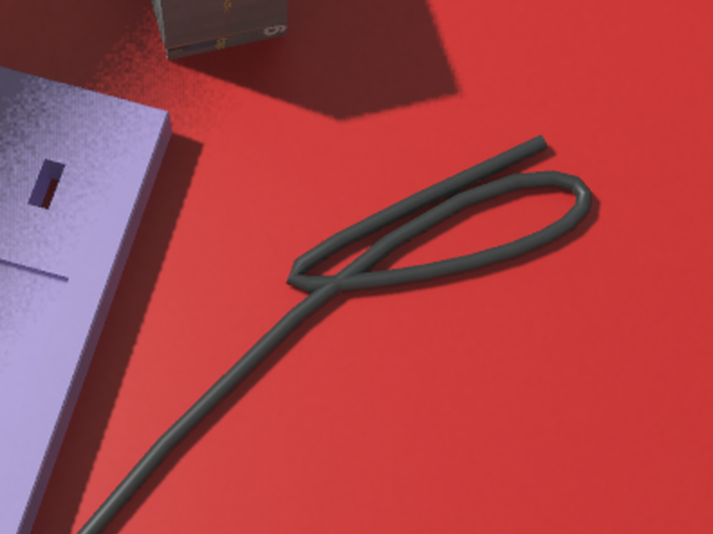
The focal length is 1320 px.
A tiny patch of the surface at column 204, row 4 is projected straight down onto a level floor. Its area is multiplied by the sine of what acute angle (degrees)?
0 degrees
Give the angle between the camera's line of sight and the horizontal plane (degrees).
68 degrees
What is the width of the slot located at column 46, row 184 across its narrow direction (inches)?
0.2 in
